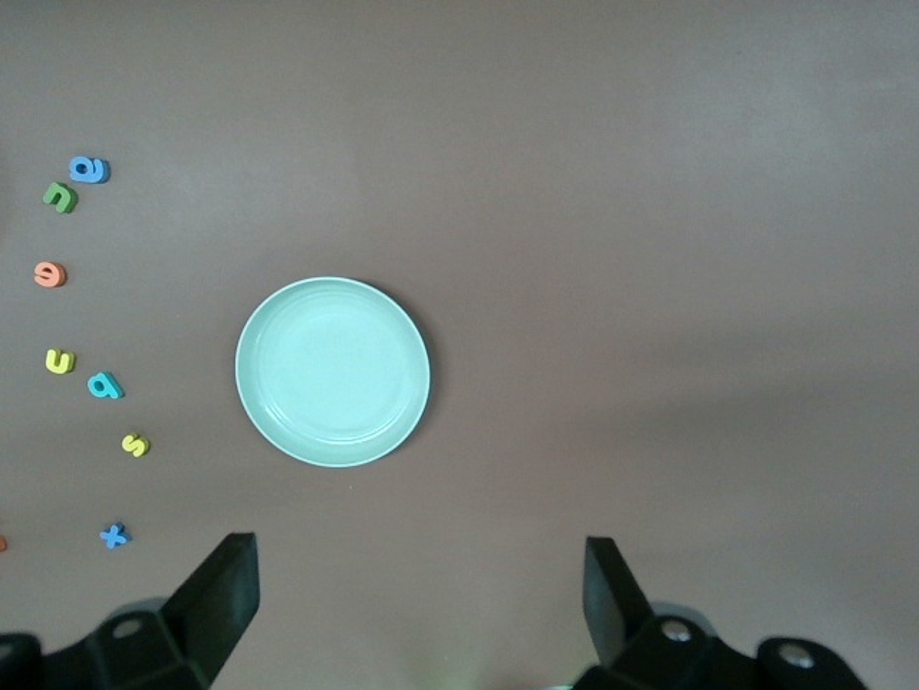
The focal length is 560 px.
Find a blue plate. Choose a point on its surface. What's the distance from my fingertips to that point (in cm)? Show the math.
Where the fingertips would meet: pixel (426, 549), depth ≈ 16.4 cm
Blue plate: pixel (333, 367), depth ≈ 58.1 cm
Ahead = object depth - fingertip depth = 58.1 - 16.4 = 41.7 cm
Right of the fingertips ≈ -12.4 cm
Down from the fingertips ≈ -3.9 cm
Distance = √(ahead² + right² + down²) = √(41.7² + (-12.4)² + (-3.9)²) = 43.7 cm
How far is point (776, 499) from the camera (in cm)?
60.2
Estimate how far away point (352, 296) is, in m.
0.560
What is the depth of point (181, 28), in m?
0.523
